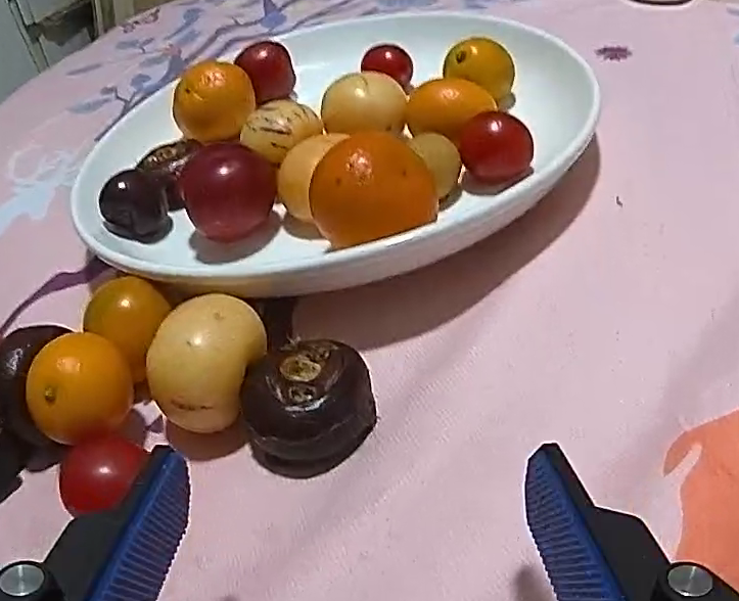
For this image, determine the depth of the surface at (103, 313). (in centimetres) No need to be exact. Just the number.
21
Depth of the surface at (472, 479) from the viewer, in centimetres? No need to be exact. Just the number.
16
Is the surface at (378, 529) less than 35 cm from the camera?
Yes
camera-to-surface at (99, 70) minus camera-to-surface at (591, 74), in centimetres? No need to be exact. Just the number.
30
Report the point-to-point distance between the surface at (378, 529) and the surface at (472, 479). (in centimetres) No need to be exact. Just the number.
3
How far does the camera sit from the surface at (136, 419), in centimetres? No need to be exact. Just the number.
21
